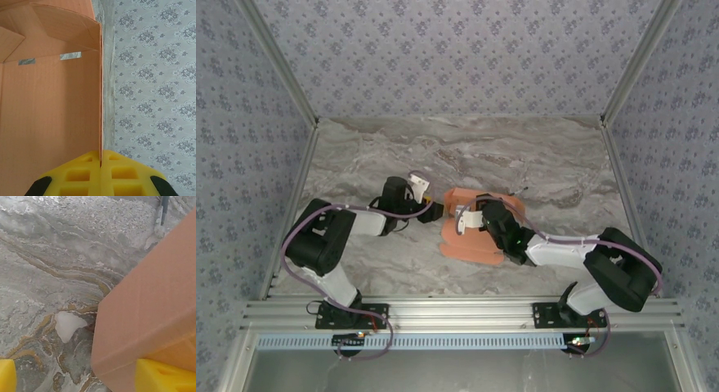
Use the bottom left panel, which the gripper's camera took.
you're the gripper. is the paper box seen at (190, 289) less than 0.03 m from your fingertips? no
